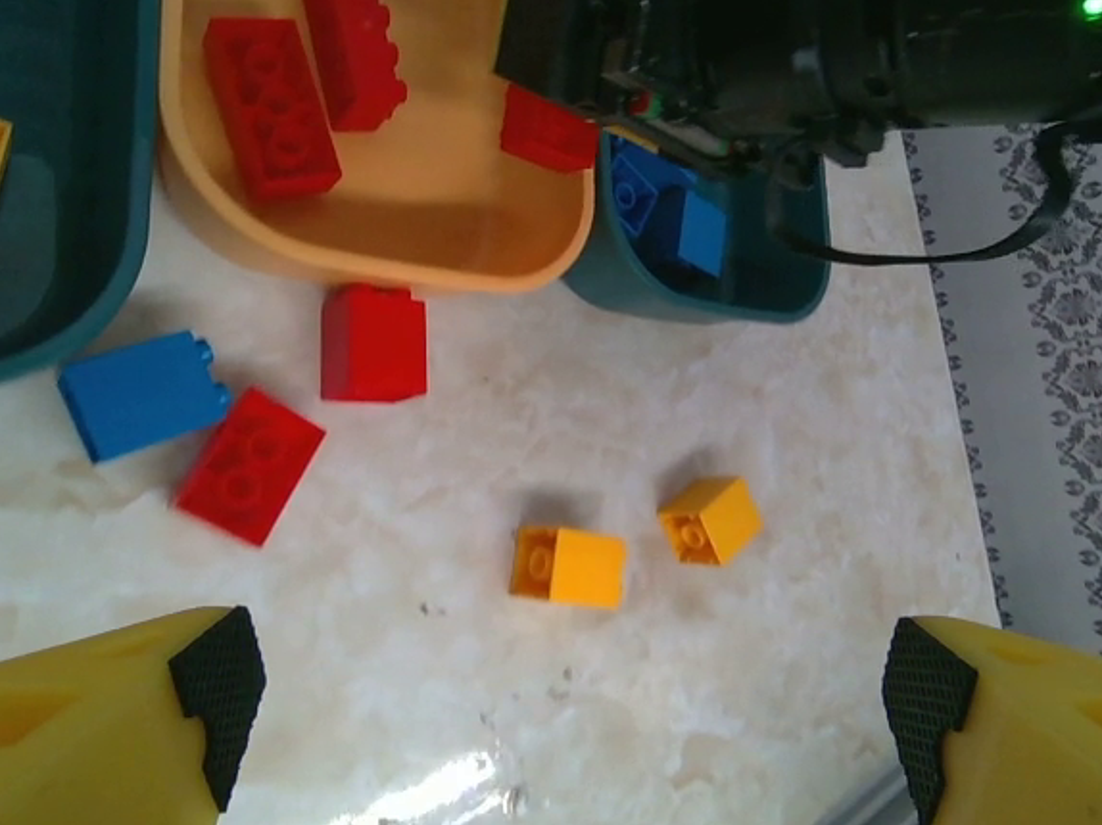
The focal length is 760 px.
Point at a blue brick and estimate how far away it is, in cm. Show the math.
Position in the image: (143, 396)
Edge pixels: (130, 347), (161, 440)
Apparent size = √((161 − 130)² + (440 − 347)²) = 98 px
Physical size ≈ 3.1 cm
Distance from the camera = focal length × physical size / apparent size = 760 × 3.1 / 98 = 24.0 cm
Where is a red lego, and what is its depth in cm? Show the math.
Position in the image: (258, 62)
Edge pixels: (243, 17), (297, 196)
Apparent size = √((297 − 243)² + (196 − 17)²) = 187 px
Physical size ≈ 6.7 cm
Distance from the camera = focal length × physical size / apparent size = 760 × 6.7 / 187 = 27.2 cm
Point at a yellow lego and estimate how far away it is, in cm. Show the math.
Position in the image: (565, 565)
Edge pixels: (515, 560), (622, 573)
Apparent size = √((622 − 515)² + (573 − 560)²) = 108 px
Physical size ≈ 4.9 cm
Distance from the camera = focal length × physical size / apparent size = 760 × 4.9 / 108 = 34.5 cm
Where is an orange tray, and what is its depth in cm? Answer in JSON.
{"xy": [432, 210], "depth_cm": 34.0}
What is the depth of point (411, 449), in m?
0.322
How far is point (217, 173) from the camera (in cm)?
28.5
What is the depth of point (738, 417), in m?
0.451
